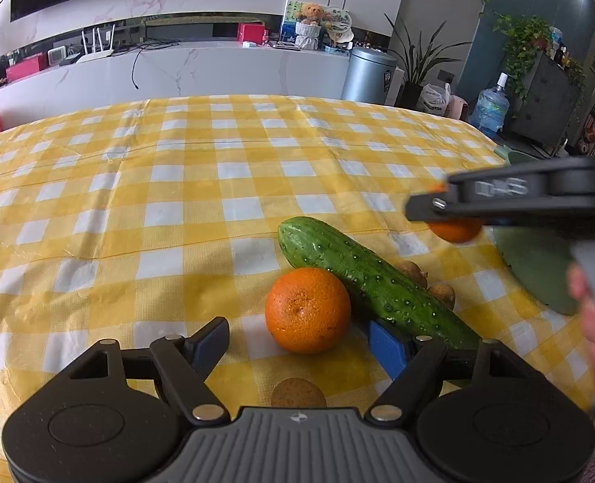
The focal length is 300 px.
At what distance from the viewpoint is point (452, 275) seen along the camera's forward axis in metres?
0.218

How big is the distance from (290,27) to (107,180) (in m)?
1.694

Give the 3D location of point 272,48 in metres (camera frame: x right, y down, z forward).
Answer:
(-0.135, -1.026, 1.370)

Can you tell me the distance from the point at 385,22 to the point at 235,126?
189.6 centimetres

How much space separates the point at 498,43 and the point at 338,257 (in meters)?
2.813

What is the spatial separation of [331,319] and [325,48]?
71.88 inches

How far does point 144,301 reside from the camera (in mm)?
160

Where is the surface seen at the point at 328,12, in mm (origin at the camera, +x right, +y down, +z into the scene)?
(178, -1365, 1419)

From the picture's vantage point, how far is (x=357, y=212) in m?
0.255

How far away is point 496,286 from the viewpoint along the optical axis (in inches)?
8.59

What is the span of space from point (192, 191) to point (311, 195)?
10.2 cm

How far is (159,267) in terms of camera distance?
0.591ft

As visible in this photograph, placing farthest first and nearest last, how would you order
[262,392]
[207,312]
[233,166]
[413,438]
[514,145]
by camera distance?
[514,145], [233,166], [207,312], [262,392], [413,438]

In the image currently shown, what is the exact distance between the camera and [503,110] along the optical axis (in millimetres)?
1825

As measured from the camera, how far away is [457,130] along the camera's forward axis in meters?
0.514

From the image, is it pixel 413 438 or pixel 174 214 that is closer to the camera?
pixel 413 438

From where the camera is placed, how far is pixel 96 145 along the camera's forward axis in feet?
0.920

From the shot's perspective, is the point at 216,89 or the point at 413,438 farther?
the point at 216,89

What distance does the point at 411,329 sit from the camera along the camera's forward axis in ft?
0.477

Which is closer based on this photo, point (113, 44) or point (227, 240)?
point (227, 240)

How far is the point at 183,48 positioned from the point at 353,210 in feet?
4.837

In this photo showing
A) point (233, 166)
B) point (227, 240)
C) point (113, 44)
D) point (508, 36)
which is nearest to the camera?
point (227, 240)

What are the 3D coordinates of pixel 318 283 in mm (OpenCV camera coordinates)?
(10, 21, 147)
